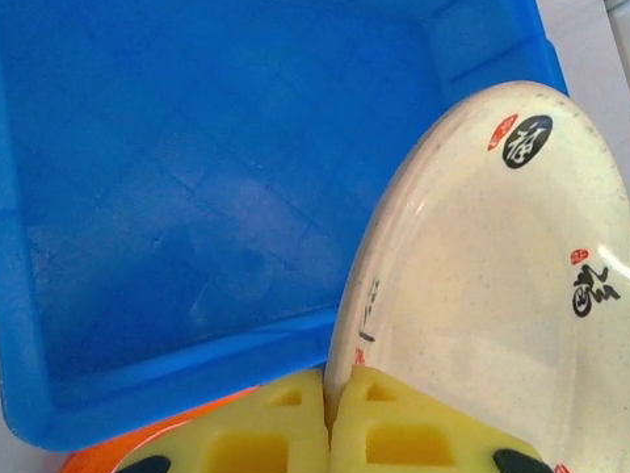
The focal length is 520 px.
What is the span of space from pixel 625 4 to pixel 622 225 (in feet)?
2.293

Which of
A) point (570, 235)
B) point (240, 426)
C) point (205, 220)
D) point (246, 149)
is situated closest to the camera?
point (240, 426)

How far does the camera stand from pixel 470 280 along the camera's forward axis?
0.141 metres

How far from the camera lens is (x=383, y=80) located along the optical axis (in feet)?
1.291

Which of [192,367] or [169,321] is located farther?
[169,321]

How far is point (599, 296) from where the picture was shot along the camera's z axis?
0.579 ft

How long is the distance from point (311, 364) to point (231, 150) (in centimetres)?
15.3

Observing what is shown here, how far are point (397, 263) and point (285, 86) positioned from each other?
24.9cm

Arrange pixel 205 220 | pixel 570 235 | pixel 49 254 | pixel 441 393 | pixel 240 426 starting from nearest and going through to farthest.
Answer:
1. pixel 240 426
2. pixel 441 393
3. pixel 570 235
4. pixel 49 254
5. pixel 205 220

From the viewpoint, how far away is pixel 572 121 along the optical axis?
144 mm

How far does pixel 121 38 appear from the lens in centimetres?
28.1

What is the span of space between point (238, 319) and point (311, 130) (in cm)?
13.5

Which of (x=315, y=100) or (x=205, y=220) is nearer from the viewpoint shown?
(x=205, y=220)

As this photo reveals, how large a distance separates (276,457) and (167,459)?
16mm

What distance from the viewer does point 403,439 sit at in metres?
0.073

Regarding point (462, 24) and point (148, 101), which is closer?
point (148, 101)

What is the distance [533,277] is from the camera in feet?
0.532

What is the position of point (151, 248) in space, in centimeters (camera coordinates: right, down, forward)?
(-8.5, 0.6, 27.1)

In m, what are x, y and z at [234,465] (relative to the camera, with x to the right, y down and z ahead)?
(-0.011, 0.032, 0.074)

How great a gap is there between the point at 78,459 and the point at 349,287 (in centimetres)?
19.4

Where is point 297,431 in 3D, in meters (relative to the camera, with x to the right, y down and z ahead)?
(-0.002, 0.026, 0.071)

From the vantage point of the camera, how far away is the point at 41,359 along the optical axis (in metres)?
0.155

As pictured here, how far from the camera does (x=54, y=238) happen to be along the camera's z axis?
24.5cm
